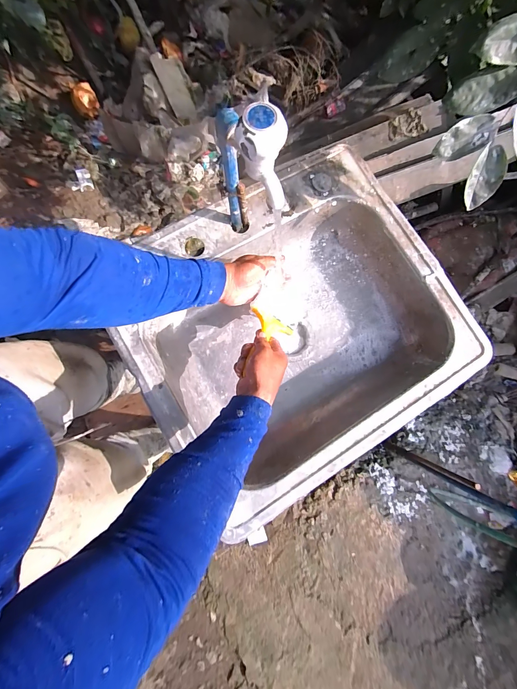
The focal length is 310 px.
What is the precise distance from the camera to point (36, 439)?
0.380m

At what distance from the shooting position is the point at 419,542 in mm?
1350

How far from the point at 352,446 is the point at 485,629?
1444mm

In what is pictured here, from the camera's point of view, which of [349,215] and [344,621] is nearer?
[349,215]

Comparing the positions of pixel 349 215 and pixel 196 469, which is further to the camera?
pixel 349 215

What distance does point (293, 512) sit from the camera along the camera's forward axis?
1.353 metres

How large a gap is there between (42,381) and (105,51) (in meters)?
2.244

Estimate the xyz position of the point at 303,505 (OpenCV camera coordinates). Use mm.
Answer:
(194, 686, 1381)

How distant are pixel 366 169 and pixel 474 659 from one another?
179.5 centimetres

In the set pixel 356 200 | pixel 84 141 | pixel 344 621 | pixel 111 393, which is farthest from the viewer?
pixel 84 141

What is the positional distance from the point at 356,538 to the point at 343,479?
236 mm

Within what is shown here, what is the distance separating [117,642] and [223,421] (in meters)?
0.236

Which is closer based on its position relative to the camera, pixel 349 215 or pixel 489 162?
pixel 489 162

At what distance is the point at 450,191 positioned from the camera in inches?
63.92

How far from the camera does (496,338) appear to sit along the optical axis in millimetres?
1580

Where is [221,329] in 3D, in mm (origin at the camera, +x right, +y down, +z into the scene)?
(-84, -38, 706)

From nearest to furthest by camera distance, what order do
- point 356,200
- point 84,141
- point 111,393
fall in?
point 356,200 < point 111,393 < point 84,141

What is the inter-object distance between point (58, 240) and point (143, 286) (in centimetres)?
10.5

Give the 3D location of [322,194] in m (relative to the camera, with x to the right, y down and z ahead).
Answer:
(0.136, -0.320, 0.624)

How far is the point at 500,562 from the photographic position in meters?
1.326

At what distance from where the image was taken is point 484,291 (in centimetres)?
155.4

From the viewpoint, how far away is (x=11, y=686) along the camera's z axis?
0.182 meters

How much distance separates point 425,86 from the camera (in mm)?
1600
